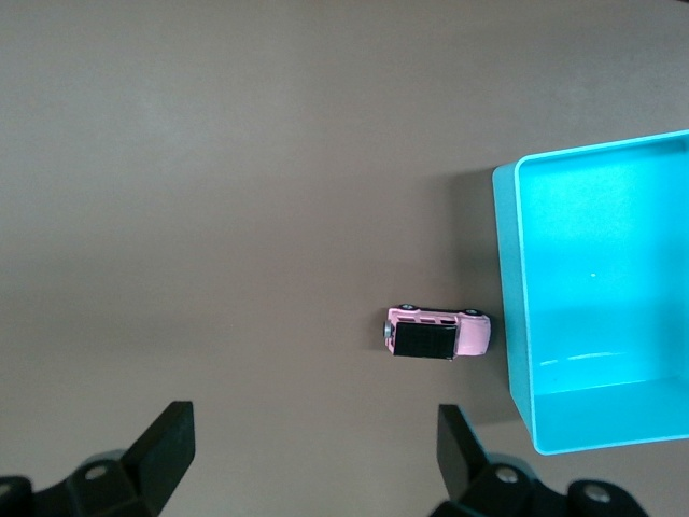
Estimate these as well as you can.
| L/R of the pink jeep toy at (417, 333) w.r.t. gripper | right |
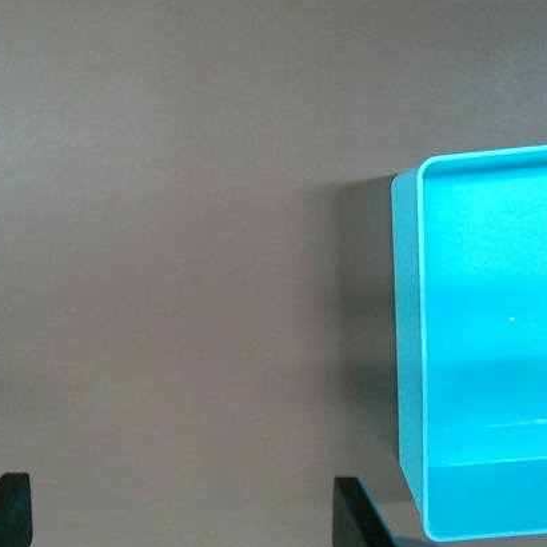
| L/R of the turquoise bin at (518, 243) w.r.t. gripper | right |
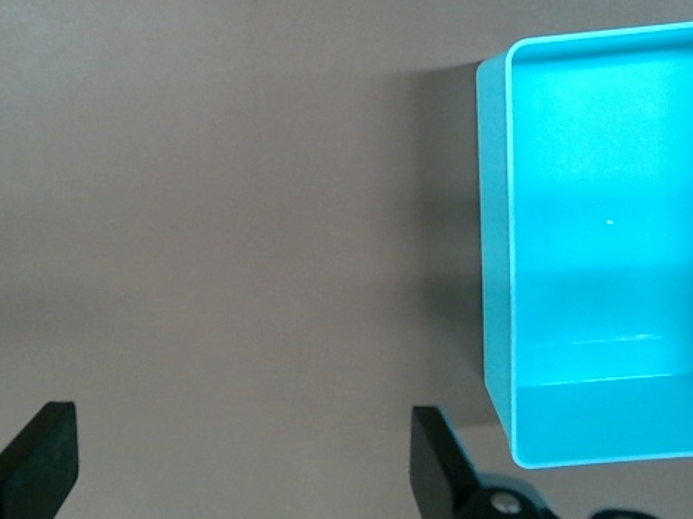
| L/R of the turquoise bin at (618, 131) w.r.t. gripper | right |
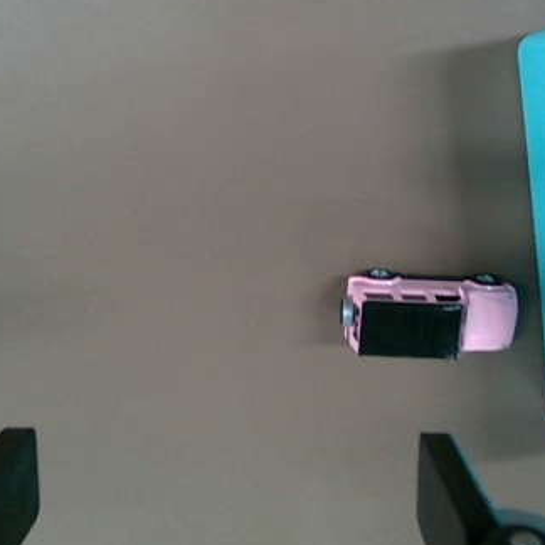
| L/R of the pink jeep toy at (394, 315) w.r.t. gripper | right |
